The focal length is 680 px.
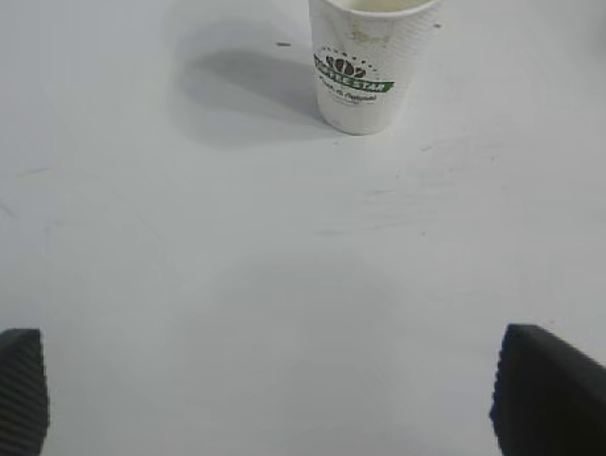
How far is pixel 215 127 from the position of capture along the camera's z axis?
0.465 meters

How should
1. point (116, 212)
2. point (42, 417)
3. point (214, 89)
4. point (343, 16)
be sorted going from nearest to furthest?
1. point (42, 417)
2. point (343, 16)
3. point (116, 212)
4. point (214, 89)

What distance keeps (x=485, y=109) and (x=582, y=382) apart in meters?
0.407

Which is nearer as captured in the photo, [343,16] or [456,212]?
[343,16]

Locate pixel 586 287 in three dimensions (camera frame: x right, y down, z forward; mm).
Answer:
(166, 35, 407)

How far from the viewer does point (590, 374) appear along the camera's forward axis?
3.99 inches

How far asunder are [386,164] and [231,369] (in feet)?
0.564

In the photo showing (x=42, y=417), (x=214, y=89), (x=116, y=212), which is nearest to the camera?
(x=42, y=417)

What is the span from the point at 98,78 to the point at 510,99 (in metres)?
0.295

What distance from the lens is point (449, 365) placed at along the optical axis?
37.7cm

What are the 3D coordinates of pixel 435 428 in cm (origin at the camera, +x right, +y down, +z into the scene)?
(6.8, 10.3, 35.7)

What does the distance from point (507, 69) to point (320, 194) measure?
0.595ft

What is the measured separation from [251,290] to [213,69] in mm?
184

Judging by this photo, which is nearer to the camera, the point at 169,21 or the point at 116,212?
the point at 116,212

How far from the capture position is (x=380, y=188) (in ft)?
1.449

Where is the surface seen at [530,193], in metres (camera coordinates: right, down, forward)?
(0.146, -0.022, 0.444)

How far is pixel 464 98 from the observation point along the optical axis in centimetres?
48.8

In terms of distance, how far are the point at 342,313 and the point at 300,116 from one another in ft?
0.500

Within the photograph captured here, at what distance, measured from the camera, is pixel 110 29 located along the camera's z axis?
513 mm

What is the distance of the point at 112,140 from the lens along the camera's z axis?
45.5cm

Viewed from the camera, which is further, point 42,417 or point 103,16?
point 103,16

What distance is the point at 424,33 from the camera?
1.280 ft

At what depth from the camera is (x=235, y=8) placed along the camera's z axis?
0.531 m
